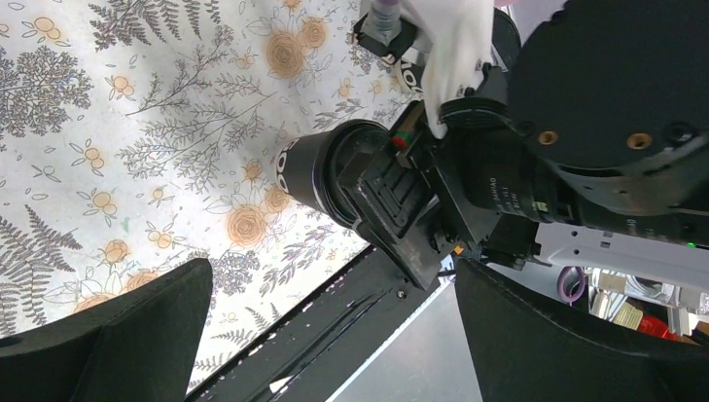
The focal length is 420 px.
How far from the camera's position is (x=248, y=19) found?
38.7 cm

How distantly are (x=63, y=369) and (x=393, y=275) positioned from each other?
1.582 ft

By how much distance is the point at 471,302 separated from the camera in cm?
13.3

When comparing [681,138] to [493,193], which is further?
[493,193]

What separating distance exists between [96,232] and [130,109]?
0.103m

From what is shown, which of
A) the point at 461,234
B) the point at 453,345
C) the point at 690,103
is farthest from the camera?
the point at 453,345

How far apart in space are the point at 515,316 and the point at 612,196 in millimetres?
58

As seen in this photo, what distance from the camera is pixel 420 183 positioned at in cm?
22.3

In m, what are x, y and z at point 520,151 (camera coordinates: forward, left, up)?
(0.194, -0.076, 0.023)

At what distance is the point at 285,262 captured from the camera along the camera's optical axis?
43.9 centimetres

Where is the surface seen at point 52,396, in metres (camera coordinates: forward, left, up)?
(0.063, 0.048, -0.031)

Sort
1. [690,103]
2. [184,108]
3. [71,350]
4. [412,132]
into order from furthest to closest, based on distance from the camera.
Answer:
[184,108]
[412,132]
[690,103]
[71,350]

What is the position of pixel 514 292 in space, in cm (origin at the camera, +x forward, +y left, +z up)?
(10.6, -4.0, -2.3)

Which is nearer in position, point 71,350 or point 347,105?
point 71,350

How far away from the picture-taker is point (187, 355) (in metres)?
0.122

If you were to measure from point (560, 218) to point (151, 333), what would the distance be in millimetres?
176

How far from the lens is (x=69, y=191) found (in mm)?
315

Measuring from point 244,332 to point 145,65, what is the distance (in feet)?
0.870

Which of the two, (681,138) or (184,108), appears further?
(184,108)

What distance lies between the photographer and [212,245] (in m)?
0.389

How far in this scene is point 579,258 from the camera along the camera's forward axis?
1.366ft

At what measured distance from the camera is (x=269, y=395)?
44.3cm

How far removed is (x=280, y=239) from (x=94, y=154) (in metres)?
0.186
